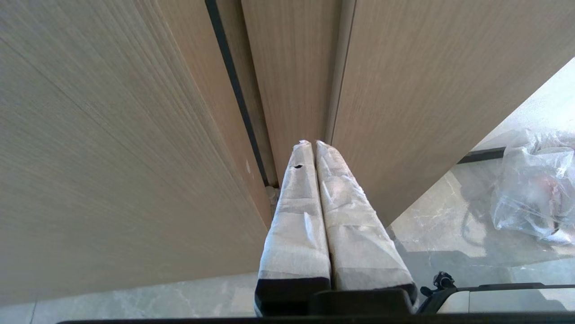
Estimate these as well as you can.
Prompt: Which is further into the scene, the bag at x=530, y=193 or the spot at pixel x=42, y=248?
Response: That would be the bag at x=530, y=193.

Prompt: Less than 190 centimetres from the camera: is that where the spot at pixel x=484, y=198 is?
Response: Yes.

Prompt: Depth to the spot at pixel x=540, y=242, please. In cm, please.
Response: Roughly 71.5 centimetres.

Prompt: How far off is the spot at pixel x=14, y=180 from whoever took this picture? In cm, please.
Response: It's 17.6 centimetres away.

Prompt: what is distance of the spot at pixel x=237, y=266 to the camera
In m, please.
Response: About 0.616 metres.

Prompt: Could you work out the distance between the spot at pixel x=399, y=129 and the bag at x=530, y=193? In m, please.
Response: Roughly 0.555 metres in a straight line.

